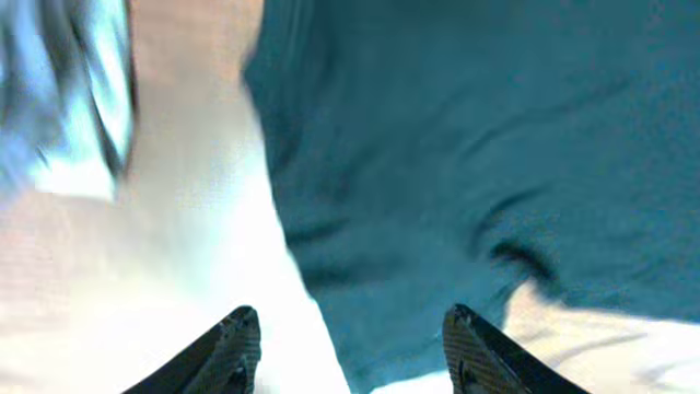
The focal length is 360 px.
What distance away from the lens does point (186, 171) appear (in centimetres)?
22.9

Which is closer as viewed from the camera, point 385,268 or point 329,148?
point 329,148

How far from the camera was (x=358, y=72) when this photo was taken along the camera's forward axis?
214 mm

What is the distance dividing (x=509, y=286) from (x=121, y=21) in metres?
0.304

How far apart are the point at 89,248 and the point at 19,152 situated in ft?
0.305

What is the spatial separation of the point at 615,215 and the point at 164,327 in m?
0.340

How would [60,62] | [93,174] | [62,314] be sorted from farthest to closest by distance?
[62,314] → [93,174] → [60,62]

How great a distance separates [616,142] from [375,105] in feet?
0.531

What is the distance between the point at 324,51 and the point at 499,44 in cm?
10.4

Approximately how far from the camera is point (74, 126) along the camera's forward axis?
0.192 metres

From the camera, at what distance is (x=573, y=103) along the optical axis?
223mm

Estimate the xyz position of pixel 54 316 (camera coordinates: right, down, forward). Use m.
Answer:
(-0.222, 0.089, 0.261)

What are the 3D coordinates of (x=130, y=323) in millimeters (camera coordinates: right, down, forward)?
(-167, 95, 265)

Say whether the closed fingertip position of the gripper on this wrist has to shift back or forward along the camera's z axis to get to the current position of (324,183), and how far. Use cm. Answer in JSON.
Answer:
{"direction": "forward", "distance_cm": 14.0}

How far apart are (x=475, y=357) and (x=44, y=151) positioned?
9.09 inches

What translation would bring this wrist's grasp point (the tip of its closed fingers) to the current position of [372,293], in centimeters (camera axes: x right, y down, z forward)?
(1.5, 3.8, 16.8)

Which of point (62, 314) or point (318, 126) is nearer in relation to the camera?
point (318, 126)

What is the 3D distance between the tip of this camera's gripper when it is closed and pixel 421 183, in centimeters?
15.5

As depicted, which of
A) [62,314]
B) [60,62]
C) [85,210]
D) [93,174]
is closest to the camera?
[60,62]

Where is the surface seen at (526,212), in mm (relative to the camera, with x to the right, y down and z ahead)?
(121, 11, 247)

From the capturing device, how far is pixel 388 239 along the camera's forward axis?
250mm

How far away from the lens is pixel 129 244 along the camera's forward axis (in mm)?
244

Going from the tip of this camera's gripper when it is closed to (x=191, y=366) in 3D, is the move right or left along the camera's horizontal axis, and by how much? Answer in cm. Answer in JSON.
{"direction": "left", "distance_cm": 2.7}

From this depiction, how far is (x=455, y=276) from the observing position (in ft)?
0.858

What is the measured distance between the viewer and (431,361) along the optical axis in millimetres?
287

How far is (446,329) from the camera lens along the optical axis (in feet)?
0.311
